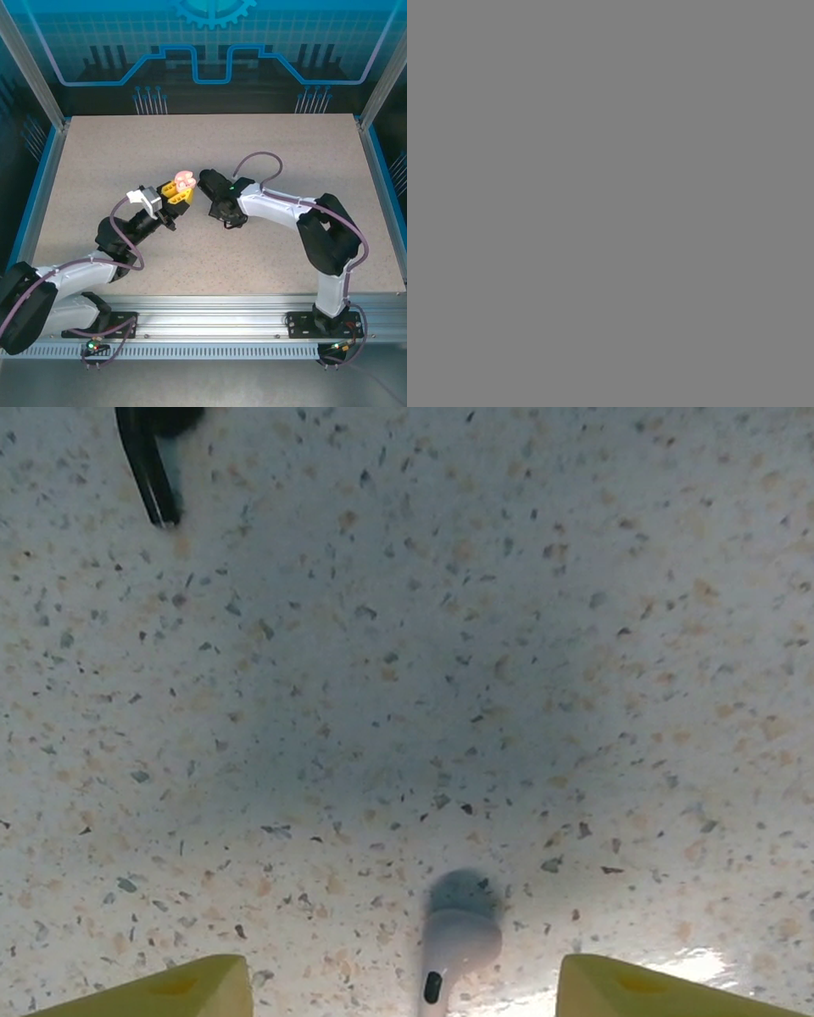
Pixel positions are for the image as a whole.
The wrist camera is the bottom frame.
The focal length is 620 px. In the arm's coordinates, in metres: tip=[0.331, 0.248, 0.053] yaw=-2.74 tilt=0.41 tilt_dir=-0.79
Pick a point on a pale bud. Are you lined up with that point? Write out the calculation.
Pale bud: at (451, 959)
Going straight down, the gripper lands at: (431, 906)
Gap right in the image ~ 0.005 m
Gap up in the image ~ -0.010 m
Image right, in the arm's axes = (cos(yaw), sin(yaw)) = (cos(-2.74), sin(-2.74)) = (-0.920, -0.391)
Image up, in the arm's axes = (-sin(yaw), cos(yaw)) = (0.391, -0.920)
Move = gap right * image right + gap up * image up = 0.005 * (-0.920, -0.391) + (-0.010) * (0.391, -0.920) = (-0.009, 0.007) m
Target = tip + move = (0.331, 0.248) + (-0.009, 0.007) = (0.322, 0.255) m
Distance to move = sqrt((-0.009)**2 + 0.007**2) = 0.011 m
Lined up (within 0.02 m)? 0.011 < 0.02, so yes
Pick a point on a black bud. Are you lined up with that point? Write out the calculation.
Black bud: at (154, 431)
Going straight down, the gripper lands at: (431, 906)
Gap right in the image ~ -0.054 m
Gap up in the image ~ 0.098 m
Image right, in the arm's axes = (cos(yaw), sin(yaw)) = (cos(-2.74), sin(-2.74)) = (-0.920, -0.391)
Image up, in the arm's axes = (-sin(yaw), cos(yaw)) = (0.391, -0.920)
Move = gap right * image right + gap up * image up = -0.054 * (-0.920, -0.391) + 0.098 * (0.391, -0.920) = (0.088, -0.069) m
Target = tip + move = (0.331, 0.248) + (0.088, -0.069) = (0.419, 0.179) m
Distance to move = sqrt(0.088**2 + (-0.069)**2) = 0.112 m
Lined up (within 0.02 m)? 0.112 >= 0.02, so no
